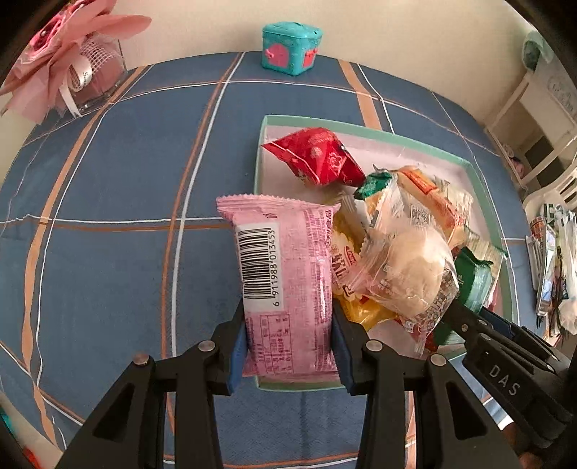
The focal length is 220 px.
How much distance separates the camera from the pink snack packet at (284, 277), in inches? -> 4 in.
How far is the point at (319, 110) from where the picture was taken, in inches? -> 10 in.
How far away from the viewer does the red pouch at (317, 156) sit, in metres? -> 0.15 m.
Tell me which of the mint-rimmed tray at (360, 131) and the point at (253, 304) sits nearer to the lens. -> The point at (253, 304).
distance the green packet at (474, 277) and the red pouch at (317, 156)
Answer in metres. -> 0.14 m.
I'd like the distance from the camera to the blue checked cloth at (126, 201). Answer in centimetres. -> 18 cm.
